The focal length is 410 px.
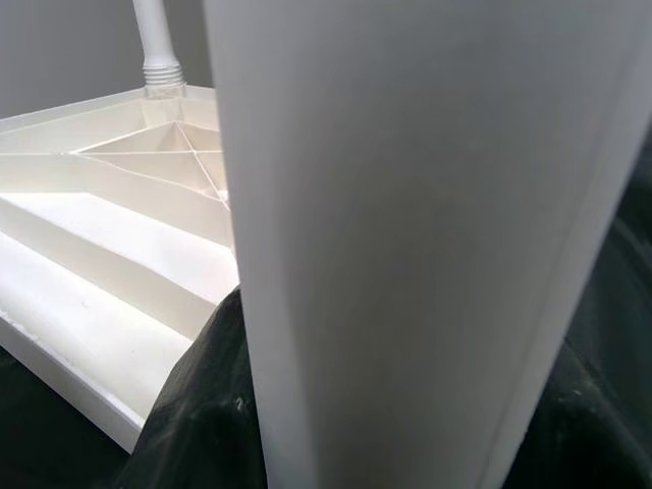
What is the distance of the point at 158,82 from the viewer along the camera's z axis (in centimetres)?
48.3

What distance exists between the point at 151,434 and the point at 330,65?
53 millimetres

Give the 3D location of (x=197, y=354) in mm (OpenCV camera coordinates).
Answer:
(-20, 18, 65)

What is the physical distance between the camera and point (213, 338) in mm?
66

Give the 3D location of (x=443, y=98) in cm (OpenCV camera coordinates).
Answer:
(1.2, -1.5, 4.3)

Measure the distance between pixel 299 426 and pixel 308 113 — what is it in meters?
0.042

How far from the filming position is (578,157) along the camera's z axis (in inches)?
1.95

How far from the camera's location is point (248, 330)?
6.1 centimetres

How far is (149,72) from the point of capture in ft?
1.581

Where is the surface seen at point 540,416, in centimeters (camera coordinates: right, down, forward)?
(3.1, 2.5, 5.8)

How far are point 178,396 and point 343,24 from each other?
0.173 feet

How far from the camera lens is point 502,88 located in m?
0.043

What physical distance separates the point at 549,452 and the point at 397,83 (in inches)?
2.15

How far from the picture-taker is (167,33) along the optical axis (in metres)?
0.485

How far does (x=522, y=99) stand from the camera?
44 millimetres

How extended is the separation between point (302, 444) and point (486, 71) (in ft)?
0.175

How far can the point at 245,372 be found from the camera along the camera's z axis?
0.198ft
